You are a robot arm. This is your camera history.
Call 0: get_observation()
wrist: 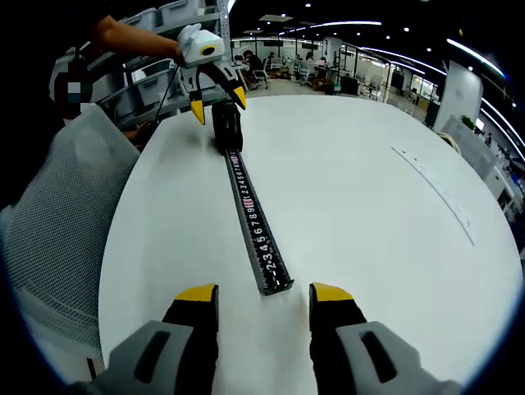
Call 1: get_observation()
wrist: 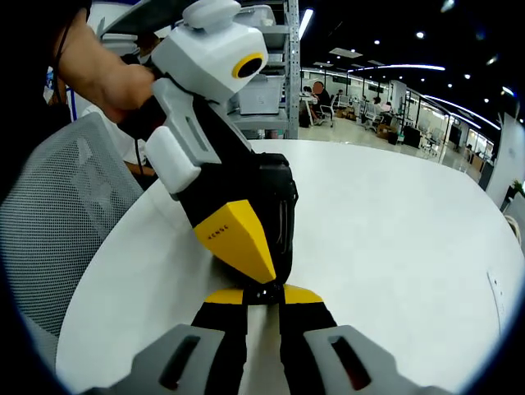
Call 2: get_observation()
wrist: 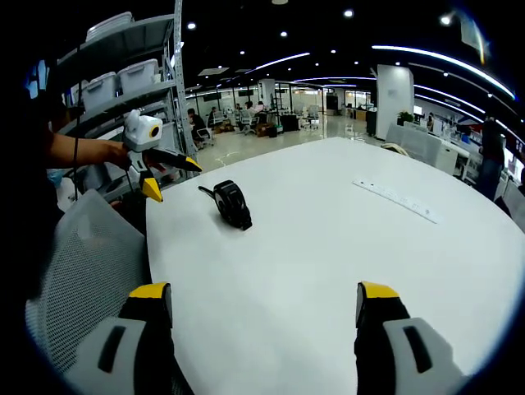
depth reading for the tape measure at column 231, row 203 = 34 cm
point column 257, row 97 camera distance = 553 cm
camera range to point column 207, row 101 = 520 cm
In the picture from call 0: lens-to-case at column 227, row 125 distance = 26 cm
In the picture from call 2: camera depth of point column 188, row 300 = 22 cm
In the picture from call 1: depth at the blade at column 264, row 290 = 11 cm
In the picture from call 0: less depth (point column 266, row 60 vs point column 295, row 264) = point column 295, row 264
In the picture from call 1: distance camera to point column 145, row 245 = 16 cm
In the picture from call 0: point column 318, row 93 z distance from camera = 340 cm
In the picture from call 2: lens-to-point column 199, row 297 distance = 23 cm
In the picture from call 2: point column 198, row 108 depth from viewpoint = 513 cm
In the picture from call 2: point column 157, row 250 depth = 31 cm
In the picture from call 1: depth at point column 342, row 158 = 34 cm
